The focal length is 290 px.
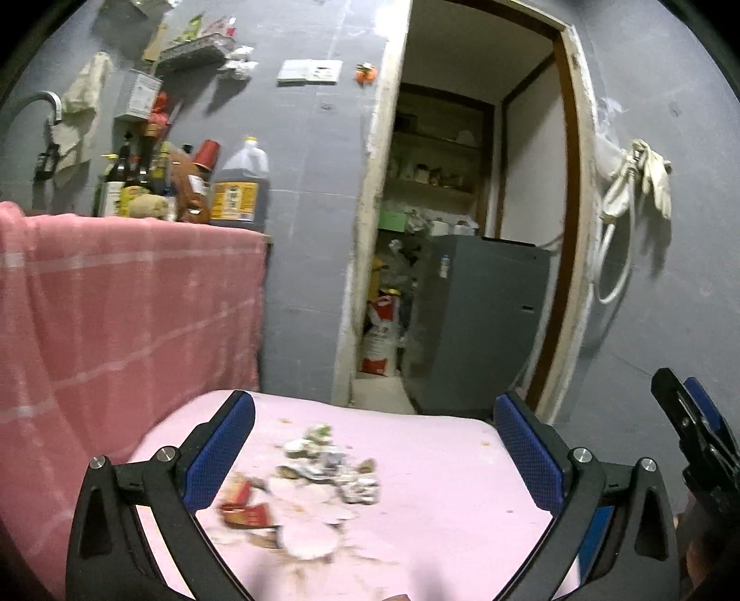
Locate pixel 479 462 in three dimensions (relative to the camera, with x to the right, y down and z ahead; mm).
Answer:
(135, 189, 302)

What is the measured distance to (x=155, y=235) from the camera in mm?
240

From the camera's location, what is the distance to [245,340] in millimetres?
577

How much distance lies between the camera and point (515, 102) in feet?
4.552

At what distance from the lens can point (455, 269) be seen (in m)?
1.074

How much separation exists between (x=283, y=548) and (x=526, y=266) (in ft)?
4.146

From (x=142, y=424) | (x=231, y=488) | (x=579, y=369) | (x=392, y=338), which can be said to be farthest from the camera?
(x=392, y=338)

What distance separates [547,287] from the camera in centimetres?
113.0

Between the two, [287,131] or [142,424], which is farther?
[287,131]

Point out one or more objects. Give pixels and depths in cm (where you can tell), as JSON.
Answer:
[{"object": "grey cabinet", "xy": [481, 324], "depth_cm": 113.2}, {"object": "pink flowered table", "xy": [453, 490], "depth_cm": 25.5}, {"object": "red-white sack", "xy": [382, 342], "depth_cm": 168.5}, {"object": "pink checked cloth", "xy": [116, 315]}, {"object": "red packet", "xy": [247, 512], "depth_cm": 18.5}]

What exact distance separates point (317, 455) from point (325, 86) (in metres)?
0.841

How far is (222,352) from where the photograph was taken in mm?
468

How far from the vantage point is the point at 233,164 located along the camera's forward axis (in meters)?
0.568

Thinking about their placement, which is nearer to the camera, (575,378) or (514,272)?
(575,378)

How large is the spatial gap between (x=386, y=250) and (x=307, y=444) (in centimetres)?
152.9

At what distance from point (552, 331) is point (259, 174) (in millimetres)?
1029

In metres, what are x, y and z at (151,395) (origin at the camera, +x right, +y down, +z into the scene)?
(-0.275, 0.105, 0.264)

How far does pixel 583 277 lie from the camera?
723mm
